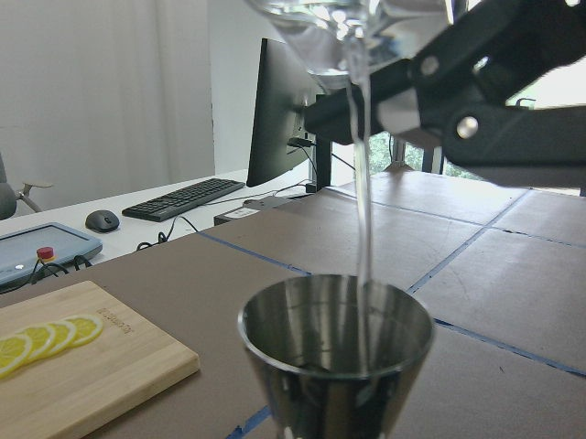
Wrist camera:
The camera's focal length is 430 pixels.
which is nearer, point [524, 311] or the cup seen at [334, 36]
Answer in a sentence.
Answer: The cup seen at [334, 36] is nearer.
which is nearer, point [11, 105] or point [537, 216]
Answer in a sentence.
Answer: Point [537, 216] is nearer.
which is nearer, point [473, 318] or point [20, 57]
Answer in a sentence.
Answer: Point [473, 318] is nearer.
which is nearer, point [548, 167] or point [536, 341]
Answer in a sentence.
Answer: Point [548, 167] is nearer.
